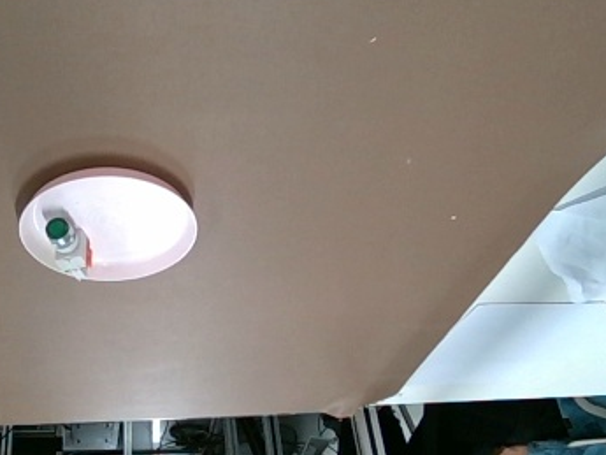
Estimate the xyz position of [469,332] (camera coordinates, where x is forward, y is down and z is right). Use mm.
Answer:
(1081, 164, 253)

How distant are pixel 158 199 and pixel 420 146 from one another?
10.15 inches

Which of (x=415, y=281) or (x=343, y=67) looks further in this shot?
(x=415, y=281)

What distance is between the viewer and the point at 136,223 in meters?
0.692

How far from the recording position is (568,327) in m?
1.116

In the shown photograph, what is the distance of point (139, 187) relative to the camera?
646 millimetres

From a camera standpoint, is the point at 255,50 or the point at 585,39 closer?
the point at 255,50

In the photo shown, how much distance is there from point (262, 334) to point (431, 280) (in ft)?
0.790

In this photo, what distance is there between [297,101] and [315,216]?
0.572 ft

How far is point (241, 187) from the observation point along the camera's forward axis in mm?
688

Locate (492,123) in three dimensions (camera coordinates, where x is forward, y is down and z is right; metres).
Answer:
(0.678, -0.095, 0.174)

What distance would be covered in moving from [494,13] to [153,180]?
0.320 m

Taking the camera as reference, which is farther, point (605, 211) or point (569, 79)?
point (605, 211)

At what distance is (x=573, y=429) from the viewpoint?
7.241 ft

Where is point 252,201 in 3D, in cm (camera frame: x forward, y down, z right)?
(70.9, -2.6, -5.4)

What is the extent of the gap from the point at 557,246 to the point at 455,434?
4.598 ft

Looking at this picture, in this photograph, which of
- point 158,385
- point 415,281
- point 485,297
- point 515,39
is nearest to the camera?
point 515,39

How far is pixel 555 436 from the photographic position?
218.3 centimetres

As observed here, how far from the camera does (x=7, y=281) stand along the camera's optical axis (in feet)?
2.480

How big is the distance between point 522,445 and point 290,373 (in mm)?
1354

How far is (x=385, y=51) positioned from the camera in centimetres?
58.1

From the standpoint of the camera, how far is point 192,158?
0.642 m

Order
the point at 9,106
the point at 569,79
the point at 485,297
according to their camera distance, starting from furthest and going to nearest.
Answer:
the point at 485,297 → the point at 569,79 → the point at 9,106
